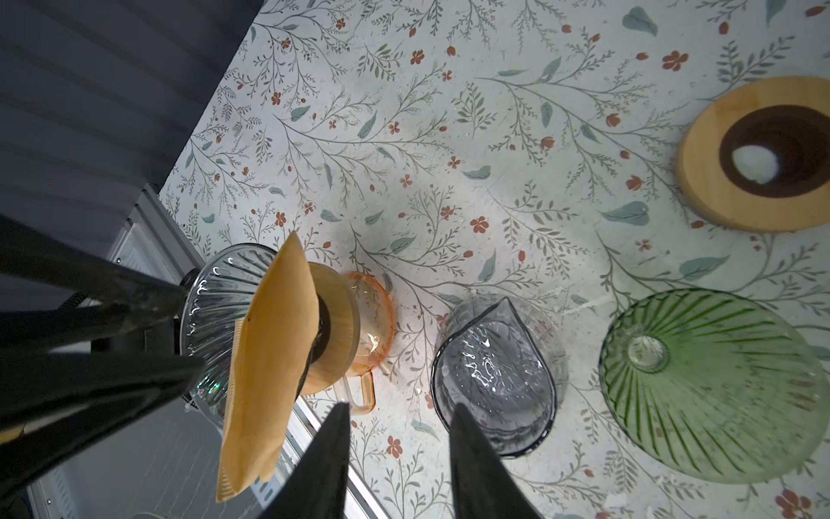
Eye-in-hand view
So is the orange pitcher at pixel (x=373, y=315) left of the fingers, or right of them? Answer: Left.
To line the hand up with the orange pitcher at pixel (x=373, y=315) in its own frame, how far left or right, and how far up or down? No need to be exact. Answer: 0.03 m to the left, then 0.11 m down.
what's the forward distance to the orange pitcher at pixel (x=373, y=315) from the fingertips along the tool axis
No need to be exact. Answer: About 0.19 m.
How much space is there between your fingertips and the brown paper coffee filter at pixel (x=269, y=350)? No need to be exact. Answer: About 0.08 m.
